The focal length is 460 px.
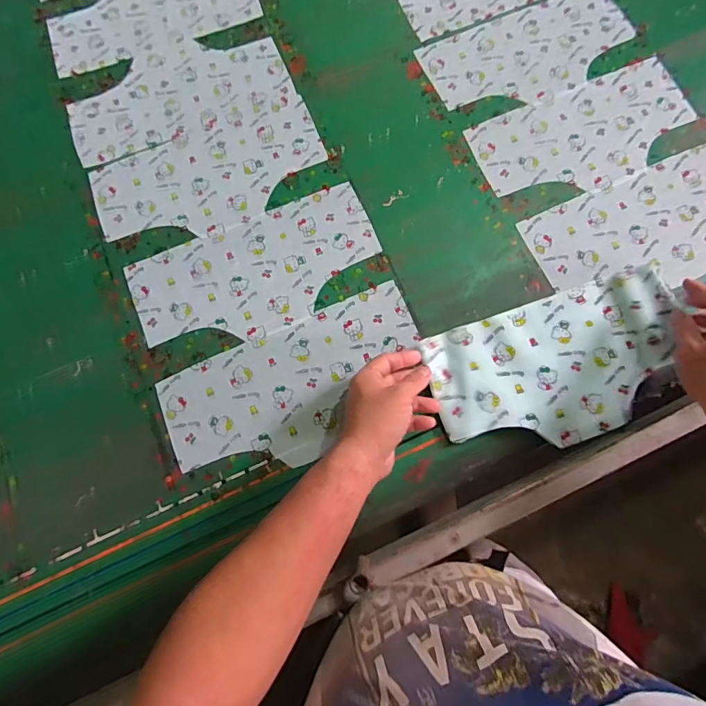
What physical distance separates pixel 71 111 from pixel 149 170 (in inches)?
6.62

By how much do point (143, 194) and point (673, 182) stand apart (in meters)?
0.755

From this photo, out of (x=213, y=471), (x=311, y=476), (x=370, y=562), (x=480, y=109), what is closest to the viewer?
(x=311, y=476)

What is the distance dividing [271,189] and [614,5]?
0.633 m

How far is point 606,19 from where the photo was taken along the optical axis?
677mm

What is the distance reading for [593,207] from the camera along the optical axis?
611mm

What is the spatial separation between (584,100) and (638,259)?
264mm

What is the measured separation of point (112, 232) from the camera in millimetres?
654

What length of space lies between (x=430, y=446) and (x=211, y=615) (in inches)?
11.27

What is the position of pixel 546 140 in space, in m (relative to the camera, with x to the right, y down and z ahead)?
(0.286, -0.314, 0.639)

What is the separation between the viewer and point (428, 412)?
0.553m

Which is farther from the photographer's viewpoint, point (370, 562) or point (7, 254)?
point (7, 254)

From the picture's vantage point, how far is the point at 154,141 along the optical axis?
68.6 centimetres

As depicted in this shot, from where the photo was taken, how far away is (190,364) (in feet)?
2.010

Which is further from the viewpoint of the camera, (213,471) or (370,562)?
(213,471)

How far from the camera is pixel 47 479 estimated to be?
59.8 centimetres

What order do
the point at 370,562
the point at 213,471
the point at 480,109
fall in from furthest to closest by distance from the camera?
the point at 480,109 → the point at 213,471 → the point at 370,562

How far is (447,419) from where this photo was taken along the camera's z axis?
0.557 meters

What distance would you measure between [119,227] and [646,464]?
1481 mm

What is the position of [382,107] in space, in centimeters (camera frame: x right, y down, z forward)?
(4.5, -37.1, 66.7)

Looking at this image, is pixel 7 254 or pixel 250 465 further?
pixel 7 254

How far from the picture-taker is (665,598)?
135.3cm

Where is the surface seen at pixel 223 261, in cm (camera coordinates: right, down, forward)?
(-17.4, -12.8, 63.4)
